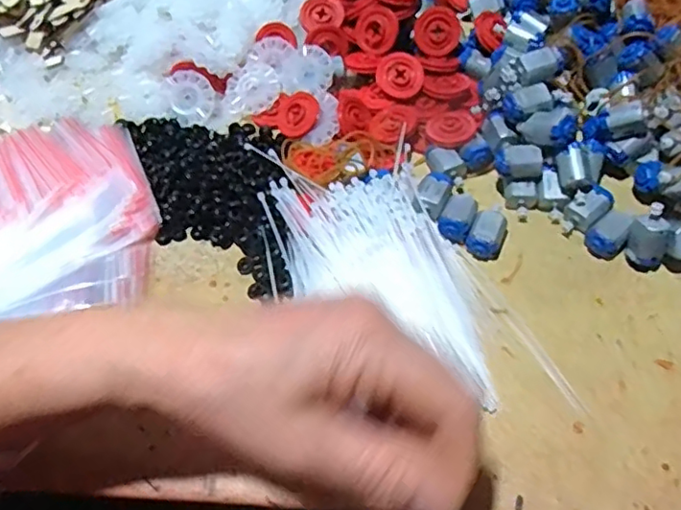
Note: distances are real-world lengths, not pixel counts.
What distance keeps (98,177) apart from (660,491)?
14.58 inches

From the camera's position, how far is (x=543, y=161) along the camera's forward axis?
0.364 metres

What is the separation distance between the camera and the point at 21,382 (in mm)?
221

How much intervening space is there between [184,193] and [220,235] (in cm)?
3.8

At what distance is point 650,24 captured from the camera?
0.382 meters

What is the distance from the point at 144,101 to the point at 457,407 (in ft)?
1.106

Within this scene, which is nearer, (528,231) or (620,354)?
(620,354)

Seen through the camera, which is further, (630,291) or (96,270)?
(96,270)

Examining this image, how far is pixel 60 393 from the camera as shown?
220 mm

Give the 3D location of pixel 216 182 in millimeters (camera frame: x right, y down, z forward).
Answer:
(-80, -47, 382)

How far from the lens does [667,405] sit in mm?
304

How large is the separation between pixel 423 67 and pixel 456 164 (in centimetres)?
8.0

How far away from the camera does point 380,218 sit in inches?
14.22

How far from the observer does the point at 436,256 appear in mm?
355

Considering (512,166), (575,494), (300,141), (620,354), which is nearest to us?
(575,494)

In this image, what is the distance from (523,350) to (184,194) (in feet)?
0.754

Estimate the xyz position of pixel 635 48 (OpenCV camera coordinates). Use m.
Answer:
(0.189, -0.132, 0.379)

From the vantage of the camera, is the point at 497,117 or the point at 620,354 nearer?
the point at 620,354

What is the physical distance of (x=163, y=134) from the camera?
0.415 metres

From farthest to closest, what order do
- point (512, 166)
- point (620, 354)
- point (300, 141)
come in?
point (300, 141) → point (512, 166) → point (620, 354)

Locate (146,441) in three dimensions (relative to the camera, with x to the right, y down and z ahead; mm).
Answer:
(-104, 100, 317)

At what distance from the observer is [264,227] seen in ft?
1.204

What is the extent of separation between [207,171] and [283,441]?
0.743 ft
